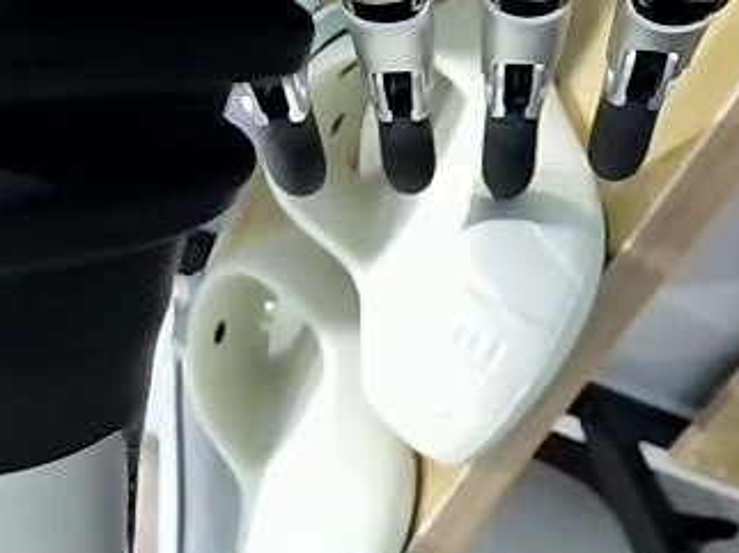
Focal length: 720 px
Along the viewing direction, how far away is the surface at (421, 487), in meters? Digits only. 0.213
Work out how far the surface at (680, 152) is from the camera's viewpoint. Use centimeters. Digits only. 16.3
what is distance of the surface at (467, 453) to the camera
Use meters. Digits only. 0.173
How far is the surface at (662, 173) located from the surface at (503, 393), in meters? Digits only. 0.065
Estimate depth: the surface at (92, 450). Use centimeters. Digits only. 7.7
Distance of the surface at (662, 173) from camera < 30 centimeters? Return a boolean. True
